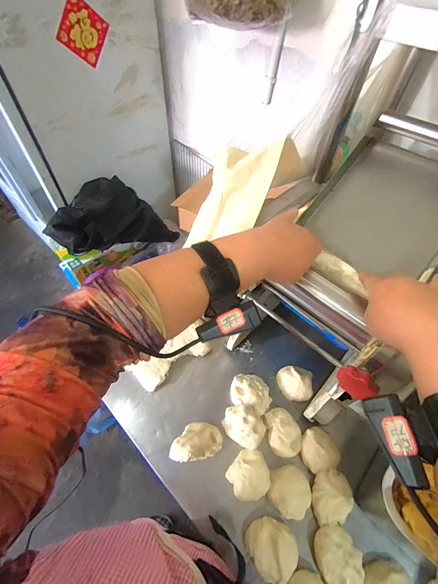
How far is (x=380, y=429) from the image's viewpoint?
0.784 ft

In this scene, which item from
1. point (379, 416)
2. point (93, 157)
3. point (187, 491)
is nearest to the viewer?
point (379, 416)

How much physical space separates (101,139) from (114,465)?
131.7 centimetres

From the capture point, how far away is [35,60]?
2.493ft

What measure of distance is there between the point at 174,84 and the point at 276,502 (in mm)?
1316

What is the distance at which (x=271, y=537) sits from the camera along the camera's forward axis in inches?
17.62

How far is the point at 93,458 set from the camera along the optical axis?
1166mm

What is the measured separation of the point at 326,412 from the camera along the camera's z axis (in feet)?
1.729

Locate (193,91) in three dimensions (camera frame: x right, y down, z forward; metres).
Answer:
(-0.094, -0.735, 1.013)

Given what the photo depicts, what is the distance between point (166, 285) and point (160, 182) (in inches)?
46.89

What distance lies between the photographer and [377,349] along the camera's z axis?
311 mm

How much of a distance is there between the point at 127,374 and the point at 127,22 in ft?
3.406

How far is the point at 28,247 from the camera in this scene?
1873 mm

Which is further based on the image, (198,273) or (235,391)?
(235,391)

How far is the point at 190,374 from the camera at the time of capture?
631 mm

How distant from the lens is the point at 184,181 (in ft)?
4.237

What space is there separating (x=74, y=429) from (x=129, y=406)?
0.410 meters

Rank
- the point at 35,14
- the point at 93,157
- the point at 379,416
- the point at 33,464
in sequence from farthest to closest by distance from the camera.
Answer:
the point at 93,157 > the point at 35,14 > the point at 379,416 > the point at 33,464

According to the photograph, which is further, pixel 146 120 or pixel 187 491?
pixel 146 120

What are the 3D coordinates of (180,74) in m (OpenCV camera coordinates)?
(-0.138, -0.788, 1.000)

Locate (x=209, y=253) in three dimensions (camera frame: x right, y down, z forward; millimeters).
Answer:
(-9, -39, 274)

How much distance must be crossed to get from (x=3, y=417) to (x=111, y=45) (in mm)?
1103

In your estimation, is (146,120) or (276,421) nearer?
(276,421)
